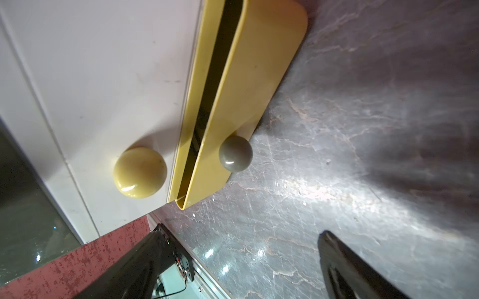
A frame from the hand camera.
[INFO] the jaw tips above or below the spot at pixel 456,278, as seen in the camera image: above
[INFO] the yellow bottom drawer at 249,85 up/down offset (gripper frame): up: 7.2 cm
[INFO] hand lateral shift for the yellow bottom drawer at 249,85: right: 0.7 cm
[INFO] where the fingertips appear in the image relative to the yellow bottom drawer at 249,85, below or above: below
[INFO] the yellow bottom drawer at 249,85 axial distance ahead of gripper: 5.2 cm
